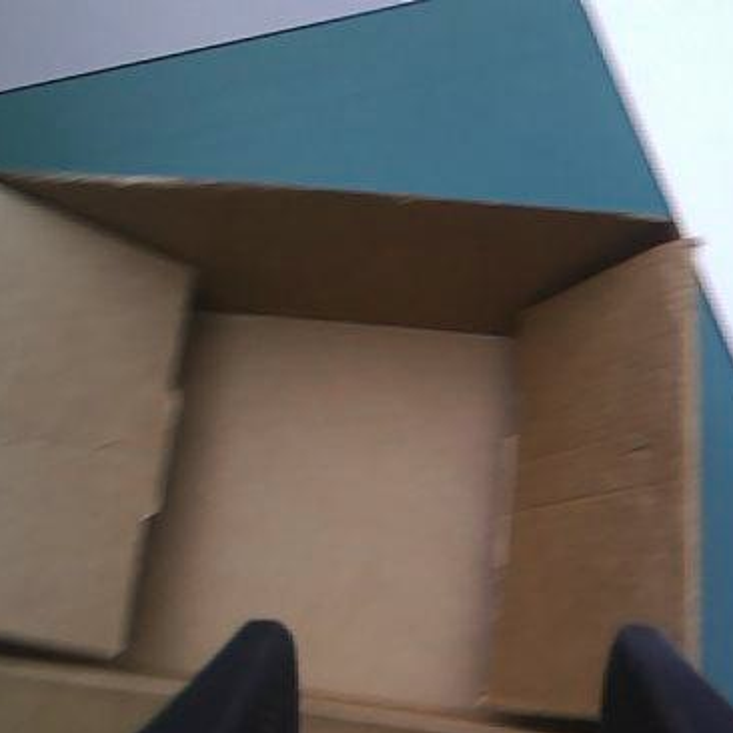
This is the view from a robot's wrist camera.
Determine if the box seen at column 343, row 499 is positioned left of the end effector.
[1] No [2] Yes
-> 2
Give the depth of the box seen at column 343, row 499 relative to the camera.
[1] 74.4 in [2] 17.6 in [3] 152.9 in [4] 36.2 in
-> 2
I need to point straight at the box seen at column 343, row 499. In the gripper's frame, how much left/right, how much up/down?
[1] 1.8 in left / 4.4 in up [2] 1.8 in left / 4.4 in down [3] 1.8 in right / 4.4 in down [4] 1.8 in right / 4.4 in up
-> 2
